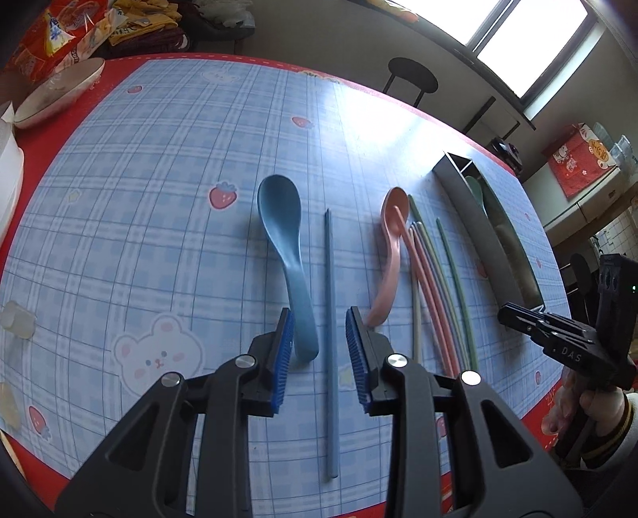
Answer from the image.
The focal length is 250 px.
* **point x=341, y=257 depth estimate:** 21.0 centimeters
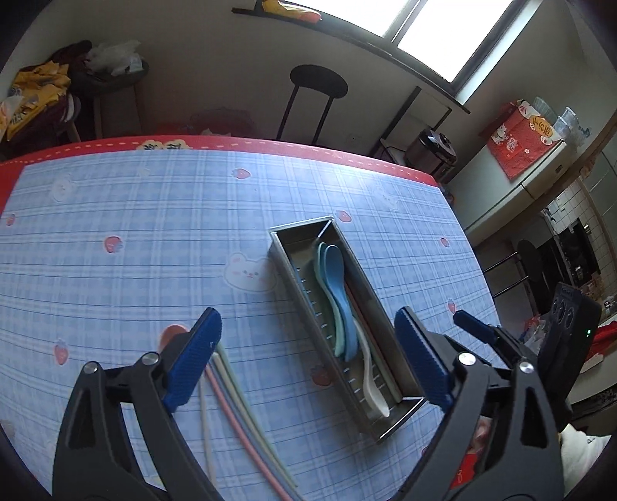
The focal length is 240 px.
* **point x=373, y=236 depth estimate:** 39.6 centimeters
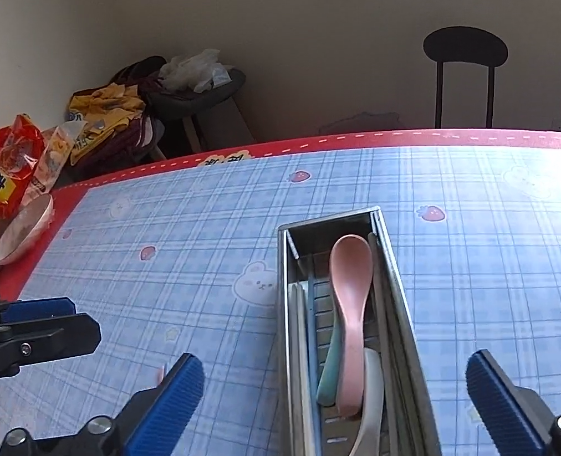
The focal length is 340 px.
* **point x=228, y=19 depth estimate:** 103.0 centimeters
